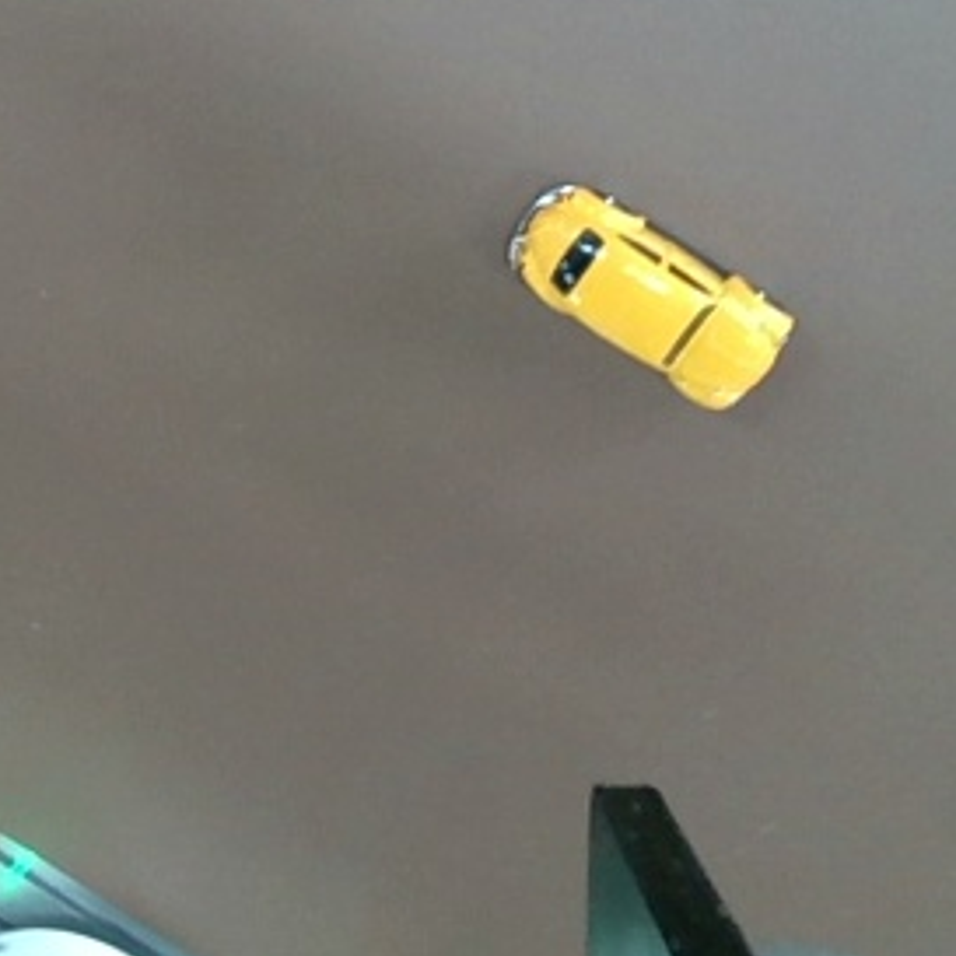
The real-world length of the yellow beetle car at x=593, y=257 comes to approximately 10.8 centimeters.
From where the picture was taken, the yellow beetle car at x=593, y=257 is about 50.1 centimeters away.
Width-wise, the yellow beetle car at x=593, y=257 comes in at 4.4 centimeters.
